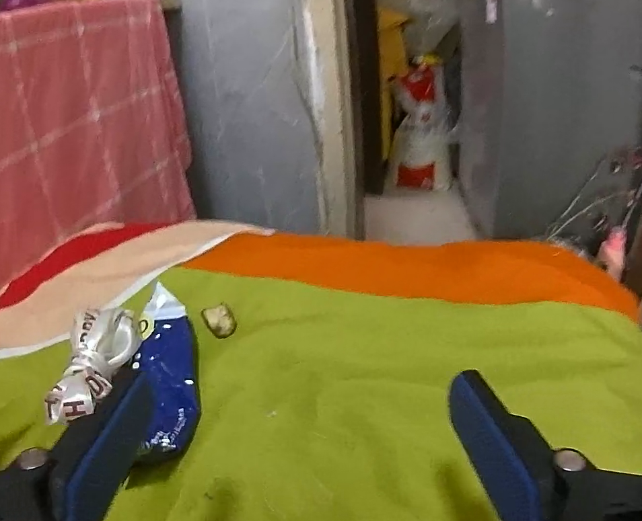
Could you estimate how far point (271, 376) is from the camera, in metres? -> 0.206
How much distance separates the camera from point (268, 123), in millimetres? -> 641
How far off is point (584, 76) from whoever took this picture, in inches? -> 30.6
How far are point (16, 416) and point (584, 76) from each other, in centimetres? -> 114.0
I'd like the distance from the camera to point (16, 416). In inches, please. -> 6.7
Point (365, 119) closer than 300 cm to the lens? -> yes
